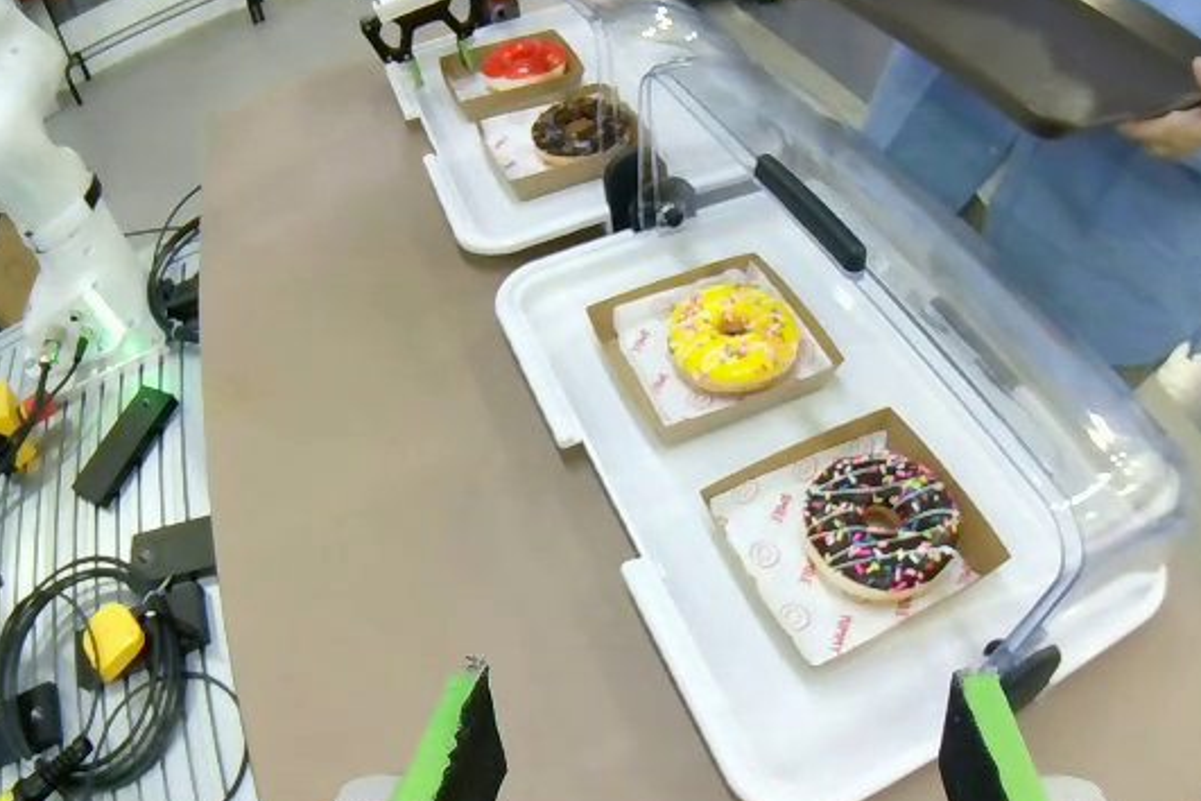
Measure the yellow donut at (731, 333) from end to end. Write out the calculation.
Actual span ~ 8.9 cm
Edge pixels: (670, 340), (799, 340)
Apparent span = 799 - 670 = 129 px
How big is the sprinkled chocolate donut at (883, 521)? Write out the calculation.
Actual span ~ 9.1 cm
Edge pixels: (804, 526), (957, 526)
Apparent span = 957 - 804 = 153 px
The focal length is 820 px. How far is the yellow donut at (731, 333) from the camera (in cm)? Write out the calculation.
Depth = focal length * actual span / apparent span = 820 * 8.9 / 129 = 56.6 cm
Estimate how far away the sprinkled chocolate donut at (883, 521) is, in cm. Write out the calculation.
Depth = focal length * actual span / apparent span = 820 * 9.1 / 153 = 48.8 cm
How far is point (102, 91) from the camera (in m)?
2.783
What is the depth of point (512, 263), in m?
0.660
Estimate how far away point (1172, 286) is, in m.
0.590
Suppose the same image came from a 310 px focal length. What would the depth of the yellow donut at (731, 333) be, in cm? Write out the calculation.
Depth = focal length * actual span / apparent span = 310 * 8.9 / 129 = 21.4 cm
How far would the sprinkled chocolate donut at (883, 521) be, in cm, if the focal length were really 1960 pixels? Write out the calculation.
Depth = focal length * actual span / apparent span = 1960 * 9.1 / 153 = 116.6 cm
